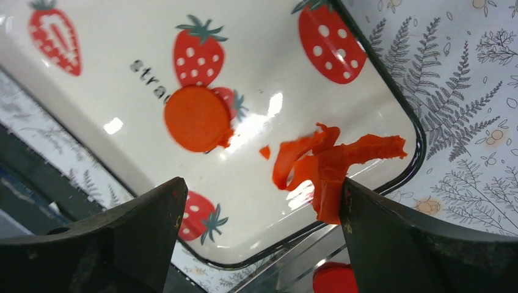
Operator: If a strip of tape covers one side edge of the picture far enough to hide the dough seen at 333,161 but not the dumpling wrapper seen at 196,118, which edge is it on: right or left?
Robot: right
Operator: If the dough seen at 333,161 is nudged a bit to the right in the camera view, does the horizontal gap between it and the dumpling wrapper seen at 196,118 shrink?
Robot: no
